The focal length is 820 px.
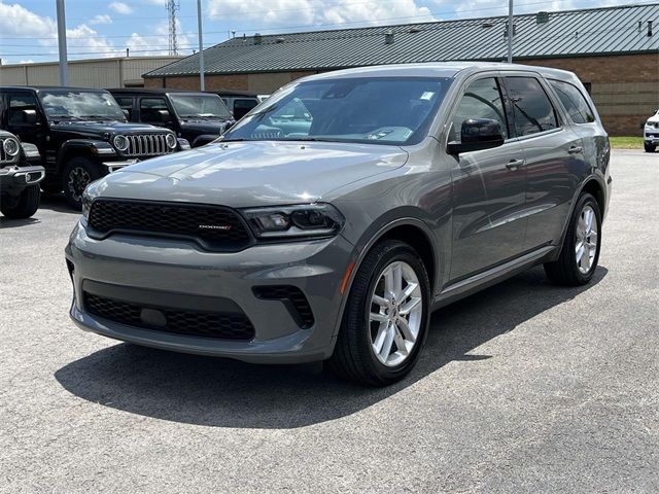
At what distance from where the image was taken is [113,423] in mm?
3941

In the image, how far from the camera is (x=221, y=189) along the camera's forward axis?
4.09 meters

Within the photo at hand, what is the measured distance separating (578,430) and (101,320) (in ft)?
8.31

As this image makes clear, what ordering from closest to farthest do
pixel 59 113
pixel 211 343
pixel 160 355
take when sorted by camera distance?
pixel 211 343
pixel 160 355
pixel 59 113

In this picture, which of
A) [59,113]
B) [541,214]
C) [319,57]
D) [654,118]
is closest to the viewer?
[541,214]

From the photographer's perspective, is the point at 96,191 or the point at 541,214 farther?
the point at 541,214

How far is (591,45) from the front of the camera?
130 ft

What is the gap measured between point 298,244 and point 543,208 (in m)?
2.73

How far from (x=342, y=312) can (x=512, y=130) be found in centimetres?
248

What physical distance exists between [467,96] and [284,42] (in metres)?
51.7

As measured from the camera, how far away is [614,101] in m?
39.1

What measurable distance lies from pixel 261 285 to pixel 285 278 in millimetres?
123

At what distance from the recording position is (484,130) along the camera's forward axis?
4961 mm

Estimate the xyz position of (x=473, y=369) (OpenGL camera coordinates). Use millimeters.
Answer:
(837, -717, -4754)

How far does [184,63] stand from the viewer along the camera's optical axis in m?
55.9

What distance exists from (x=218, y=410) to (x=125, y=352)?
1208mm

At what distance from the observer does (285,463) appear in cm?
350

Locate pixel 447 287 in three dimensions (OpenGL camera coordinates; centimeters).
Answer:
(72, -25, -501)

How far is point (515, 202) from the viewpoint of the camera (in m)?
5.64

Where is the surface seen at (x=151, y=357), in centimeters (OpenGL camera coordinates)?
(-108, -68, -498)

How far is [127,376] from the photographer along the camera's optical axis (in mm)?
4641

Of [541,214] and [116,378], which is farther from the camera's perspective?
[541,214]

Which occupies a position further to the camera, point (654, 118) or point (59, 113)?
point (654, 118)
